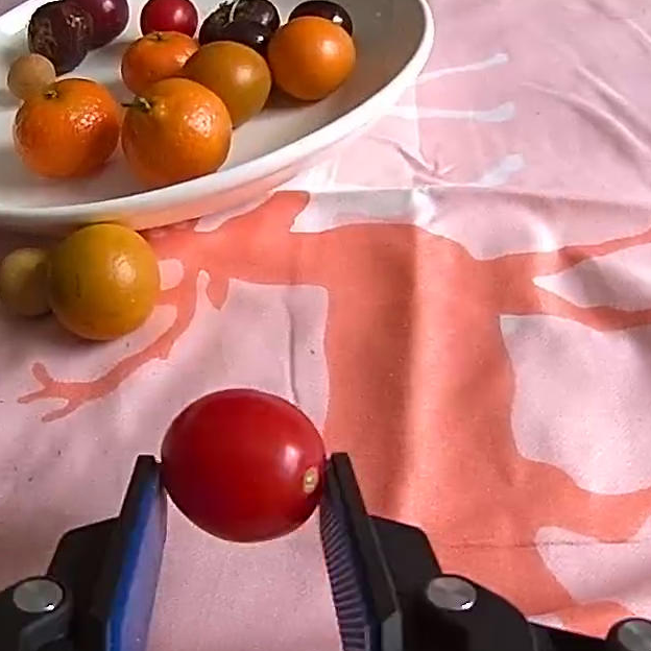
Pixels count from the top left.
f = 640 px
Suppose the picture is mirrored left-to-right. Is the red cherry tomato at pixel <241, 457> then to the right or left of the dark wrinkled fruit at pixel <61, 28>? Answer: left
Sliding the dark wrinkled fruit at pixel <61, 28> straight sideways in the image until it meets the red cherry tomato at pixel <241, 457>, which direction would it travel: right or left? Answer: right
